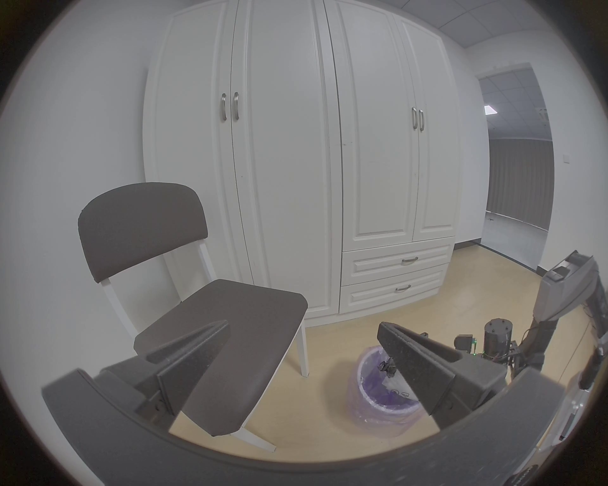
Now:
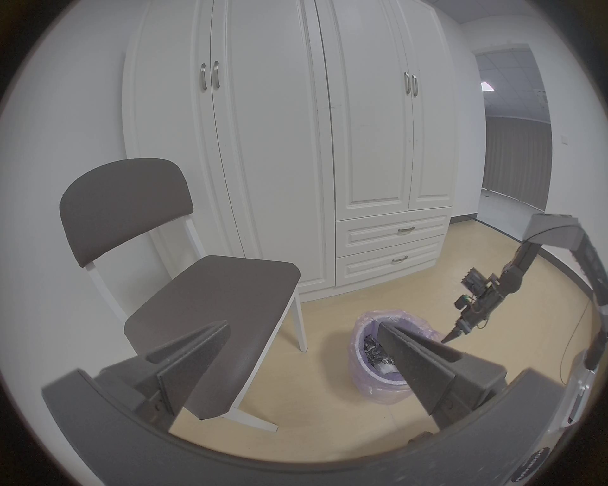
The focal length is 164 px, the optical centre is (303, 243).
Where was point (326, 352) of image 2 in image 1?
[327, 378]
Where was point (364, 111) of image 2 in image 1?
[372, 148]
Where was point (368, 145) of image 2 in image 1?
[375, 180]
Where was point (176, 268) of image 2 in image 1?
[185, 287]
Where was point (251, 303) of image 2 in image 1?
[262, 331]
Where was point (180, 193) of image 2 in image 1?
[196, 219]
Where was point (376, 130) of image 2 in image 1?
[384, 166]
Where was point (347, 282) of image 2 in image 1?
[350, 310]
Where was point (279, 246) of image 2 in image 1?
[287, 274]
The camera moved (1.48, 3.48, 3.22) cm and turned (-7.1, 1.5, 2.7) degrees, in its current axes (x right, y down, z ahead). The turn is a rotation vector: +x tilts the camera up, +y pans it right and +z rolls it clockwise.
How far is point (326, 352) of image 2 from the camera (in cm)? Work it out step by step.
Same point in image 1: (327, 378)
Lens distortion: too large to triangulate
Depth by eye ≈ 60.4 cm
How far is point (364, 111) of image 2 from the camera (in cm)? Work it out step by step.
Same point in image 1: (372, 148)
Lens distortion: too large to triangulate
Depth by eye ≈ 50.0 cm
